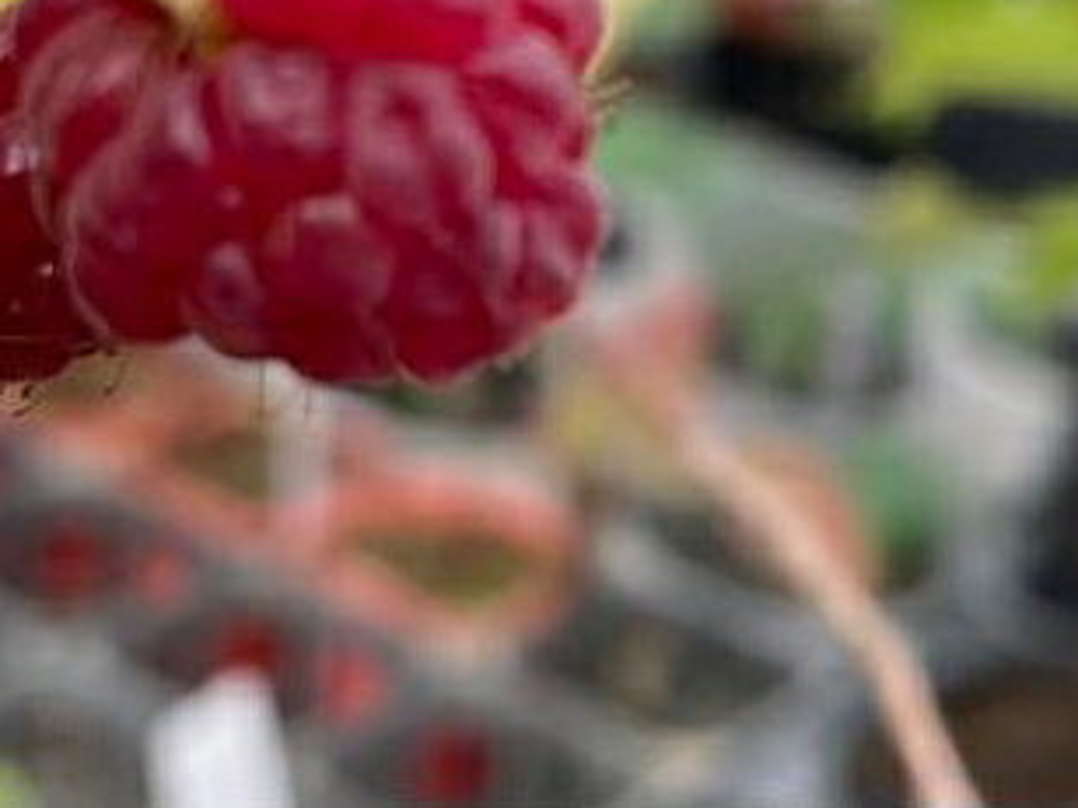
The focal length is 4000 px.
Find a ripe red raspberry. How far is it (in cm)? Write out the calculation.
Location: (334, 117)
Opposite edges: (61, 236), (593, 5)
Size in the image = sqrt((593 - 61)^2 + (236 - 5)^2) = 580 px
Physical size: about 2.1 cm
Distance = focal length * physical size / size in the image = 4000 * 2.1 / 580 = 14.5 cm
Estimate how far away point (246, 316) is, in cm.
14.0
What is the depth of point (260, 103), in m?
0.14
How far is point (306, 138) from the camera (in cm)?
14.0
